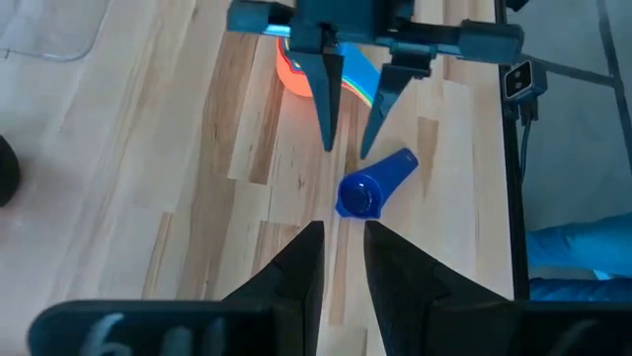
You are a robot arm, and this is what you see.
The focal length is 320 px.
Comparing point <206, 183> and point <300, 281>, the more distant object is point <206, 183>.
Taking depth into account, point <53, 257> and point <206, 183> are 155 millimeters apart.
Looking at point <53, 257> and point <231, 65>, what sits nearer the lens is point <53, 257>.
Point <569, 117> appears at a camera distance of 1691 millimeters.
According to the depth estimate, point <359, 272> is 357 millimeters from the camera.
